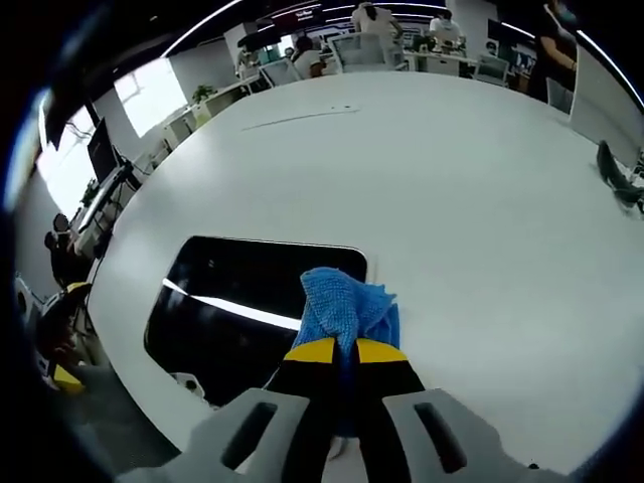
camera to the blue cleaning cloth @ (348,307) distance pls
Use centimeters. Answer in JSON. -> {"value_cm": 11.0}
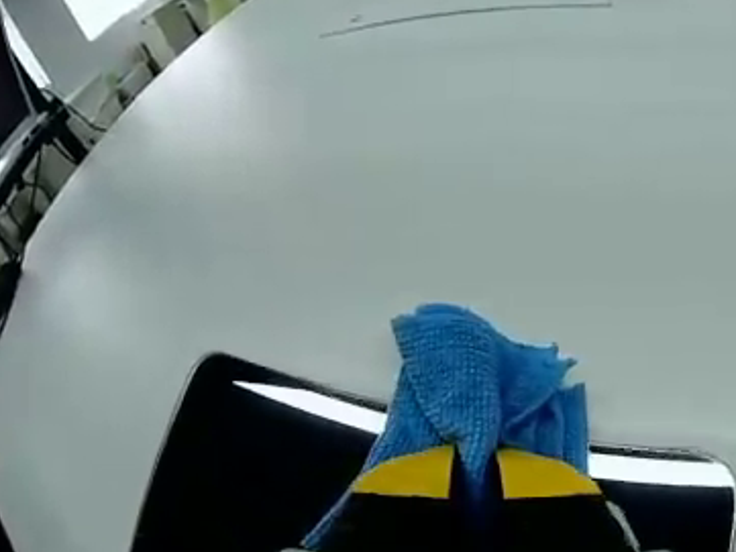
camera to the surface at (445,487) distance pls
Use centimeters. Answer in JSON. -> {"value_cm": 8.5}
